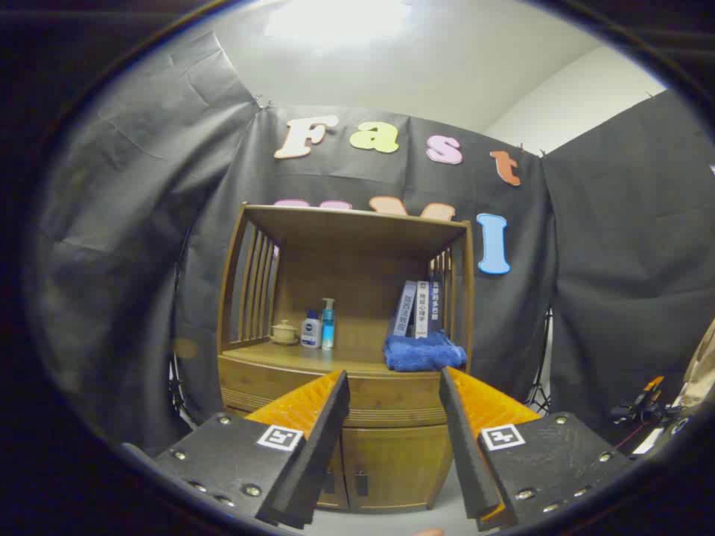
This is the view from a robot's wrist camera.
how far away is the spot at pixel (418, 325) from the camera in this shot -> 65.6 centimetres
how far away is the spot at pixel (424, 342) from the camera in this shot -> 54.3 centimetres
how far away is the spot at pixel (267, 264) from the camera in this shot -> 75.3 centimetres
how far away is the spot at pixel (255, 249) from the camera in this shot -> 68.7 centimetres
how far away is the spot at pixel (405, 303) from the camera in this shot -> 67.7 centimetres
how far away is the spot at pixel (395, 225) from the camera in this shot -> 60.4 centimetres
